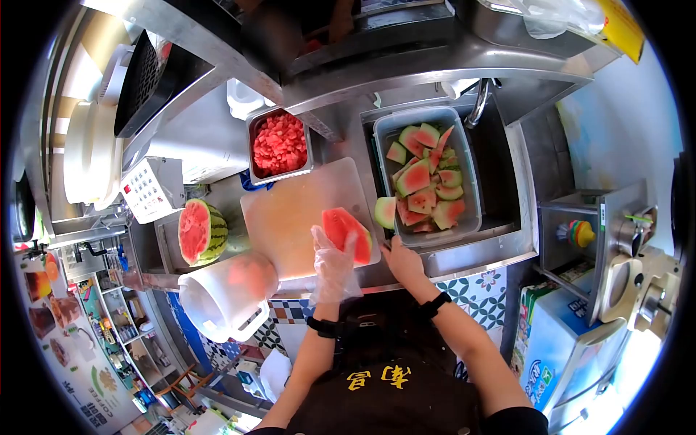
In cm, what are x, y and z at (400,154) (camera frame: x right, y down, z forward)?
(15.7, -17.5, 68.5)

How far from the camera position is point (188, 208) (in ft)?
1.88

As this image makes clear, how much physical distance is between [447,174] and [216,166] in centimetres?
67.0

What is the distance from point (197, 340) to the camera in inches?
83.70

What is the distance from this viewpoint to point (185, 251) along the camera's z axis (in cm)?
57.3

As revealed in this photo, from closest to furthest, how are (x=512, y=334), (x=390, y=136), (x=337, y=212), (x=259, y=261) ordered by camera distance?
1. (x=337, y=212)
2. (x=259, y=261)
3. (x=390, y=136)
4. (x=512, y=334)

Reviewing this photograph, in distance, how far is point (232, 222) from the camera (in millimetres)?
693

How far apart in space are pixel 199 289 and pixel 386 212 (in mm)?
556

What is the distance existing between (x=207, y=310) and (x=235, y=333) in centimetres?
13.7

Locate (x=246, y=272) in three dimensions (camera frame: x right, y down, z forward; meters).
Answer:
(-0.288, 0.176, 0.552)

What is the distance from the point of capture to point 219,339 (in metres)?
0.41

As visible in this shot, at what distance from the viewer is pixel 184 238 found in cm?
57.6

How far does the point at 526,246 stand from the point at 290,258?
27.73 inches

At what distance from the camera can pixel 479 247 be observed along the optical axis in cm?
52.1

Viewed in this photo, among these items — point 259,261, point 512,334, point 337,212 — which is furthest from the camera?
point 512,334

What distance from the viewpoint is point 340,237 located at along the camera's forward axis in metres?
0.51

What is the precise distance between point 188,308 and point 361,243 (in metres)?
0.51

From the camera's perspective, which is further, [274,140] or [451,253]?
[451,253]

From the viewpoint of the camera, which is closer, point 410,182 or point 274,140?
point 274,140

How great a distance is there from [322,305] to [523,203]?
0.58 meters

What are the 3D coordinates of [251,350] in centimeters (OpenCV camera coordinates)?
(-104.1, 148.1, 181.1)

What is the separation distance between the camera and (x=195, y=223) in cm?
54.8
